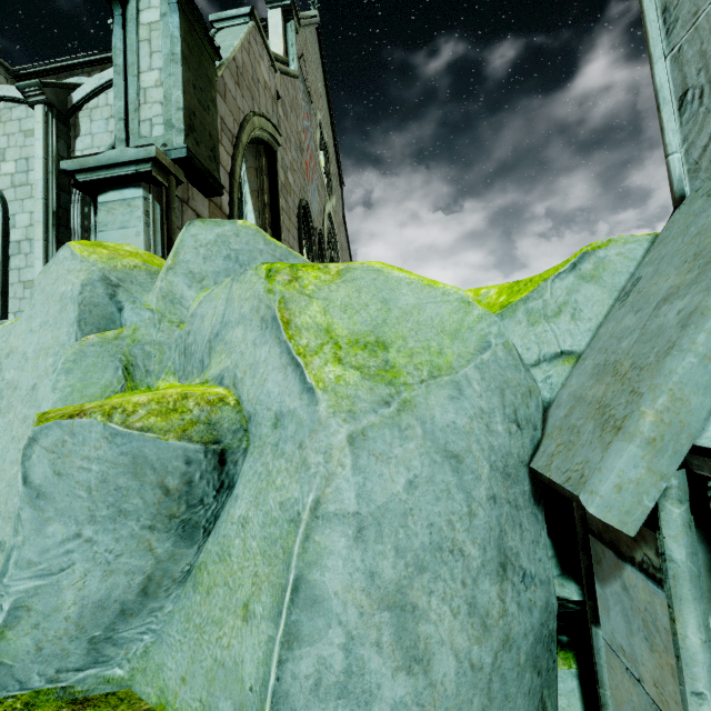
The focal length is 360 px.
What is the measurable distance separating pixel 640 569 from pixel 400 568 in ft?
3.29

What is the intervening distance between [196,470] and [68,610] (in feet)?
2.57

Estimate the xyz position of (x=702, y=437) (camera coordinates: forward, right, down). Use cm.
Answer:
(122, 120, 28)

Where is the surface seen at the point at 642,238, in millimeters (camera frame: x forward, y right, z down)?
(2109, 1704, -695)

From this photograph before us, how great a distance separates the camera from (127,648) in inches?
63.7

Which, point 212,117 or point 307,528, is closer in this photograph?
point 307,528

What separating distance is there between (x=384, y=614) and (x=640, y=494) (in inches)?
40.5

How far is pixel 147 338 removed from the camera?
125 inches

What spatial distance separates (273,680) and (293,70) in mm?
15148

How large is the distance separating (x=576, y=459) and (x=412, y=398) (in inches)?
28.1

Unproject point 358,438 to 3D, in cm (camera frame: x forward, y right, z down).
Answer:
(147, 1, 34)

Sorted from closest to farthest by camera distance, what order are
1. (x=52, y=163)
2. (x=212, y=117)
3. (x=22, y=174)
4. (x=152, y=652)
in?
(x=152, y=652) → (x=212, y=117) → (x=52, y=163) → (x=22, y=174)

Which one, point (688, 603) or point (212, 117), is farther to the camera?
point (212, 117)

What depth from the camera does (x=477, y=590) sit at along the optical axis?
5.11 feet

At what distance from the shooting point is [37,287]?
3514 mm

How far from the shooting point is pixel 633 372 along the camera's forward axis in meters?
1.46

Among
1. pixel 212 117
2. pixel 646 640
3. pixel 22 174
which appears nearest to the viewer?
pixel 646 640

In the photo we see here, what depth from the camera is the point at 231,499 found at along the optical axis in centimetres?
171

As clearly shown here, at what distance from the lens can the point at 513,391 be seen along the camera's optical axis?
178 cm

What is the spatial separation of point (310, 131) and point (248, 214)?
8431mm

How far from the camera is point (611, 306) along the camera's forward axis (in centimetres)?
209

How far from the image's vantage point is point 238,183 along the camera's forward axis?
6430mm

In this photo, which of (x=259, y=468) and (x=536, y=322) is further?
(x=536, y=322)
